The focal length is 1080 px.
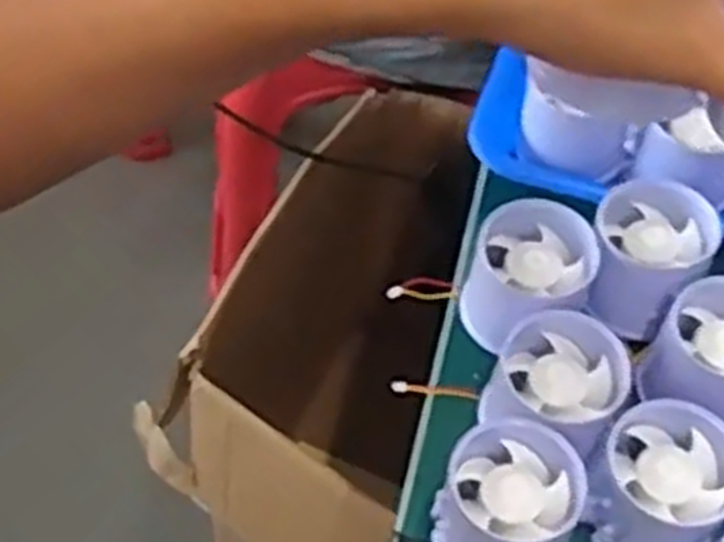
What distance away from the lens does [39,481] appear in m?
1.205

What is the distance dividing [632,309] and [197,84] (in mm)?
250

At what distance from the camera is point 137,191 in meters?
1.474

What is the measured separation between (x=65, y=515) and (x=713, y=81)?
1.043m

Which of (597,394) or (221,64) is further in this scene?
(597,394)

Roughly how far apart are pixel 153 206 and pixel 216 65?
1.211 meters

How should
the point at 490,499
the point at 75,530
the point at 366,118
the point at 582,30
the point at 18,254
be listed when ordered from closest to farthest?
the point at 582,30 < the point at 490,499 < the point at 366,118 < the point at 75,530 < the point at 18,254

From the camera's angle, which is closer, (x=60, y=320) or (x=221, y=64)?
(x=221, y=64)

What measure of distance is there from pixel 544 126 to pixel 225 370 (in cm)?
64.5

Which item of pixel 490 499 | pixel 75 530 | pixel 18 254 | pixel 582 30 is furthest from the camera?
pixel 18 254

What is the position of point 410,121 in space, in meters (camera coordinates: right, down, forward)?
(0.045, -0.142, 1.032)

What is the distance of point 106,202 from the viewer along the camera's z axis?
1454 mm

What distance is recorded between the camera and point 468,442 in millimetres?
427

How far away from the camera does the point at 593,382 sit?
0.452 metres

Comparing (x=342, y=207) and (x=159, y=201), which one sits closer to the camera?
(x=342, y=207)

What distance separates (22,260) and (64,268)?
0.211 feet

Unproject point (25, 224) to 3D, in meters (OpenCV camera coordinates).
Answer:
(-0.437, -0.061, 1.384)

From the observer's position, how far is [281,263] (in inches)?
41.46

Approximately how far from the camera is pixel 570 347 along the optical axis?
0.459 m

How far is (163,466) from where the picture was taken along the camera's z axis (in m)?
0.991

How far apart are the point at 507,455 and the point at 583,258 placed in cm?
10.2

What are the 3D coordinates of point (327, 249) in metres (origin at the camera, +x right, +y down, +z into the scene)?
(-0.034, -0.021, 1.066)

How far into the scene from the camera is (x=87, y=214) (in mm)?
1442
